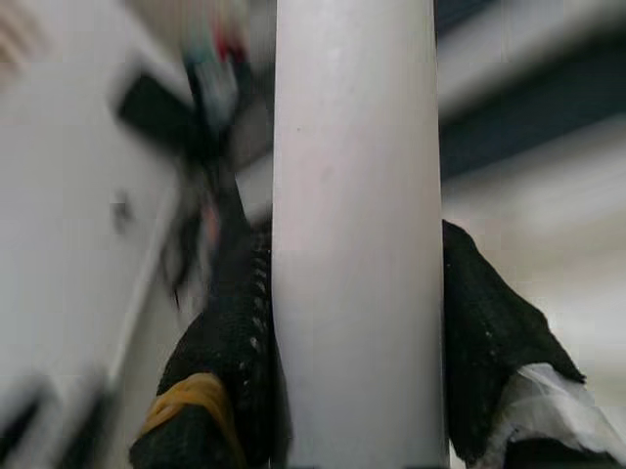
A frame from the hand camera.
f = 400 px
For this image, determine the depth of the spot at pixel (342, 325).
6.5 cm
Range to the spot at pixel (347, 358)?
6.4 cm
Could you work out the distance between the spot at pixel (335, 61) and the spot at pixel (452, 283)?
4.4 cm
